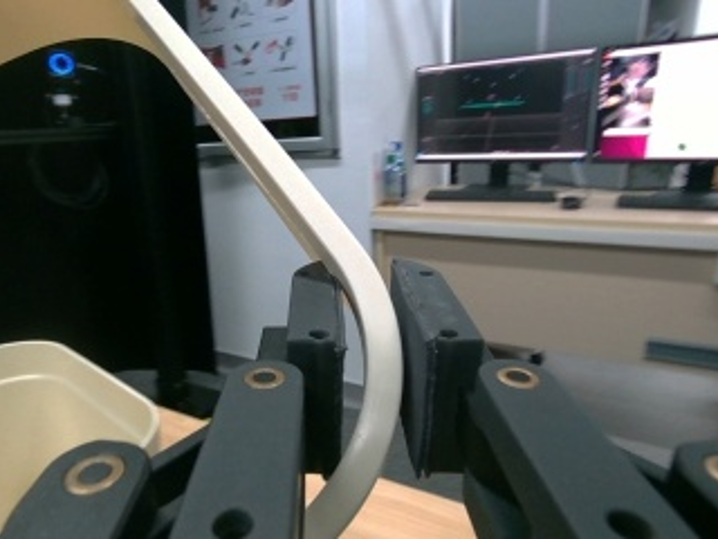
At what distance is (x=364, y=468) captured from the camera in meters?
0.080

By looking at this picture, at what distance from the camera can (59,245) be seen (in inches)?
58.72

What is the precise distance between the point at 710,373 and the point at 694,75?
0.833m

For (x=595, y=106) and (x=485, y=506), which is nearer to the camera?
(x=485, y=506)

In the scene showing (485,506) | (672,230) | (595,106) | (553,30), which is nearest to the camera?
(485,506)

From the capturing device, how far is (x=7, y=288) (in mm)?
1367

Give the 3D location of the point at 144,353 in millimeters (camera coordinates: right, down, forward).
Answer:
(-846, 333, 1860)

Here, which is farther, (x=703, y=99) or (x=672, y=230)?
(x=703, y=99)

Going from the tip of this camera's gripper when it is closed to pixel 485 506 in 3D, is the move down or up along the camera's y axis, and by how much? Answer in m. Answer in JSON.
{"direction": "down", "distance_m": 0.027}

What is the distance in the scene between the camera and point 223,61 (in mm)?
1646

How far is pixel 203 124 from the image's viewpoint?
176.5cm

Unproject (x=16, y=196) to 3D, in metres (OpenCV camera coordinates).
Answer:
(-1.010, -0.215, 1.356)

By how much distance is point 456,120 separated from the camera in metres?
1.815

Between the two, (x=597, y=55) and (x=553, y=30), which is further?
(x=553, y=30)

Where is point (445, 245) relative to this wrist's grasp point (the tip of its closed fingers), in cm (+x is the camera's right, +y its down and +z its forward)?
(26.6, -8.0, 143.6)

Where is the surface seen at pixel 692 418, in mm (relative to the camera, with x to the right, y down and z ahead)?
(1094, 493, 1684)

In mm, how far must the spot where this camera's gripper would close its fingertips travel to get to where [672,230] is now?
1399

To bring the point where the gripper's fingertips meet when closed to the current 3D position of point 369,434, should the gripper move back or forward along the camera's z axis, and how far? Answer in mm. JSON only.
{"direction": "back", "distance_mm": 31}

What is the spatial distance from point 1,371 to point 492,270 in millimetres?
1376

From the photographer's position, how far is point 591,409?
68.93 inches

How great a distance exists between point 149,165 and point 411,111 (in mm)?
968

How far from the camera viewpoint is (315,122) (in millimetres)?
1578

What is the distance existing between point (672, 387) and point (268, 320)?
1530 millimetres

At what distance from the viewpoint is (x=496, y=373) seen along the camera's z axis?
0.074m

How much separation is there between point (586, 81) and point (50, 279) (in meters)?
1.821

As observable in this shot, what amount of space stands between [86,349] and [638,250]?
1.738 metres

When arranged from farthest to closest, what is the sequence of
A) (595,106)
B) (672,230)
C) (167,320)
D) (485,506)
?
(167,320), (595,106), (672,230), (485,506)
